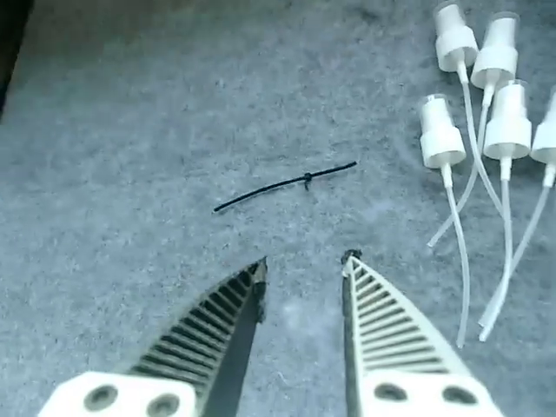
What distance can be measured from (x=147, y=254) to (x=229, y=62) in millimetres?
172

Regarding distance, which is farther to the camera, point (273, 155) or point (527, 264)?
point (273, 155)

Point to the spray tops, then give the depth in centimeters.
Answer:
[443, 139], 22.1 centimeters

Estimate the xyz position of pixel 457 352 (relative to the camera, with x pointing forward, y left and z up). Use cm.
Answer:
(21.0, -9.6, -7.7)

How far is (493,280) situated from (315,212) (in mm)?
110

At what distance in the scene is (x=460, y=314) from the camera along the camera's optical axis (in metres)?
0.21

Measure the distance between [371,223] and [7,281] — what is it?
346 mm

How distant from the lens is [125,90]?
0.38 meters

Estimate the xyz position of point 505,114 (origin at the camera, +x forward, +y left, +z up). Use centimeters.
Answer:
(21.3, -12.3, 5.1)

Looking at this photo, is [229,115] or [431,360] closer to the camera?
[431,360]

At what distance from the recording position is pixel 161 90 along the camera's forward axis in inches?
14.03

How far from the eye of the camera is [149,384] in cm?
7.6

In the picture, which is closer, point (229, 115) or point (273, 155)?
point (273, 155)

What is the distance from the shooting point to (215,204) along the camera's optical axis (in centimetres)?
29.8

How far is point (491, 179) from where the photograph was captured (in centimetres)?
22.4

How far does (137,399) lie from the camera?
7.2cm

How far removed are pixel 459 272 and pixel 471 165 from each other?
0.206 feet

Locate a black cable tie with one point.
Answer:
(307,177)

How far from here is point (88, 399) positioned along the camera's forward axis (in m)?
0.07
